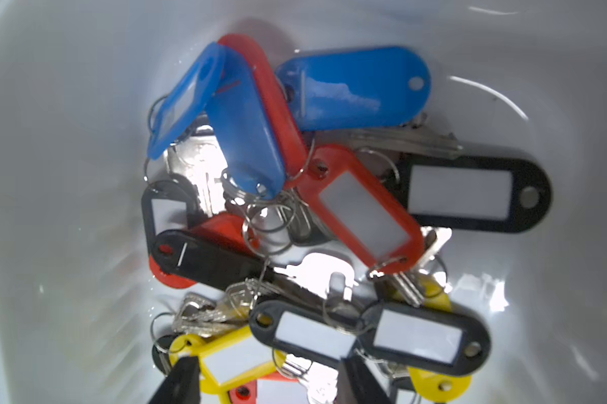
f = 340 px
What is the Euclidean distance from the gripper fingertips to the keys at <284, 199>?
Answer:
5.1 cm
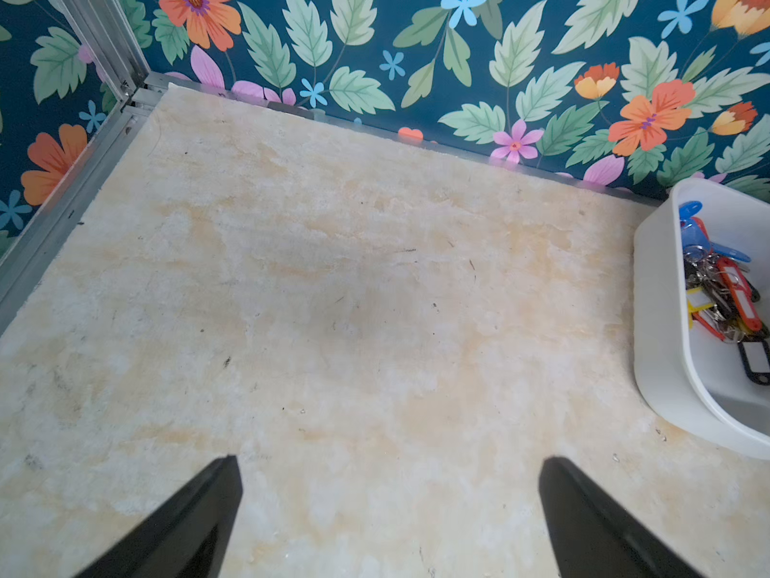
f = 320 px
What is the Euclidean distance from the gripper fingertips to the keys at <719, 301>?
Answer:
43.0 cm
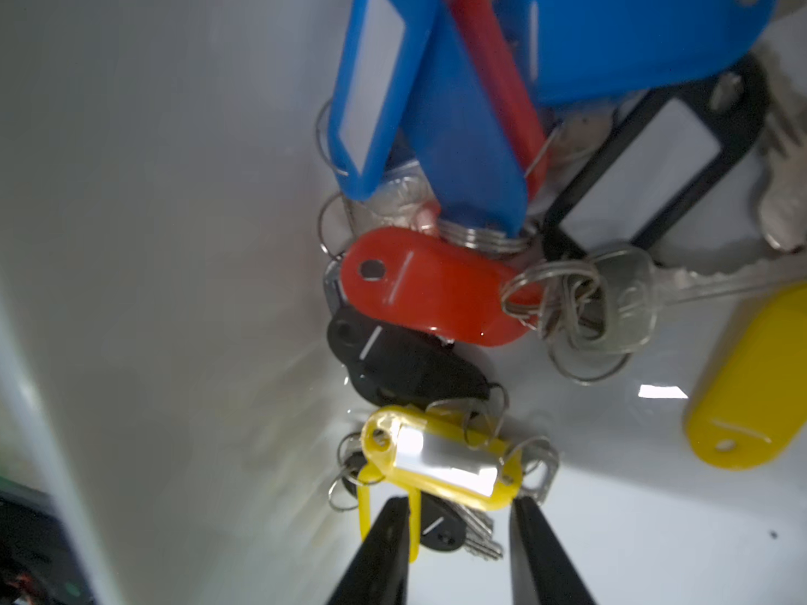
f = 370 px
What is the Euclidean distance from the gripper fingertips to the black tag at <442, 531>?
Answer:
3.5 cm
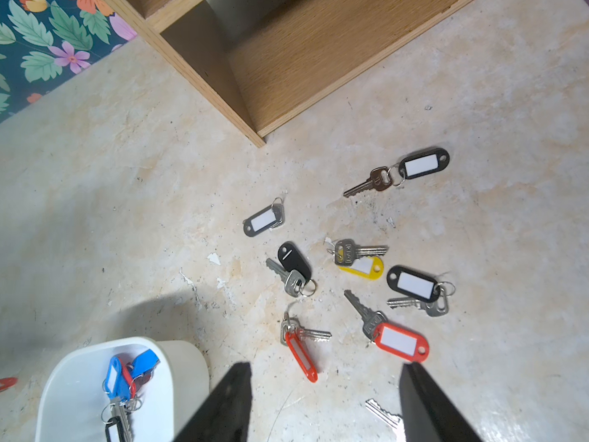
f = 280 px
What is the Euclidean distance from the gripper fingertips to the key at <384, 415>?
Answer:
19.7 cm
